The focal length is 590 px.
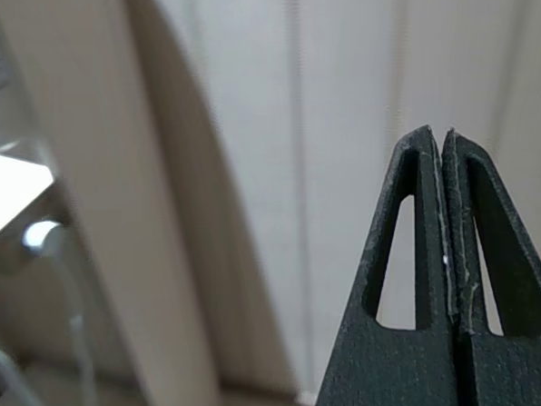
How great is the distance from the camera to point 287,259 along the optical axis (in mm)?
957

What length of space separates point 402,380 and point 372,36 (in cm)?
59.8

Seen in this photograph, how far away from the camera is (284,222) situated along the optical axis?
2.936 ft

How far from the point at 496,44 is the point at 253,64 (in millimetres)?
293

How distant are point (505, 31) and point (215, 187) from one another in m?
0.489

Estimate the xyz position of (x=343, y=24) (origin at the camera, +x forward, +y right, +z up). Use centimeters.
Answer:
(63.2, 8.1, 19.7)

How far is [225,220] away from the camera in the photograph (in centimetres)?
94.4

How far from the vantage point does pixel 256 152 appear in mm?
817

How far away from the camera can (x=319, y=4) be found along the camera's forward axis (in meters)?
0.628

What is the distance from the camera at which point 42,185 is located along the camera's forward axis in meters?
0.636

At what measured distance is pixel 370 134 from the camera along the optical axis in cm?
72.0

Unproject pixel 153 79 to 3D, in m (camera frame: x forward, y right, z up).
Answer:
(0.795, -0.148, 0.163)

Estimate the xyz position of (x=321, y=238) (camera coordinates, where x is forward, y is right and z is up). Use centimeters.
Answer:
(89.1, 8.0, -5.3)

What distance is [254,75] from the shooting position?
2.391ft

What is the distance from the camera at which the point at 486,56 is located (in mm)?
588

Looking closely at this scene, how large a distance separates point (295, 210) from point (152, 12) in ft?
1.088
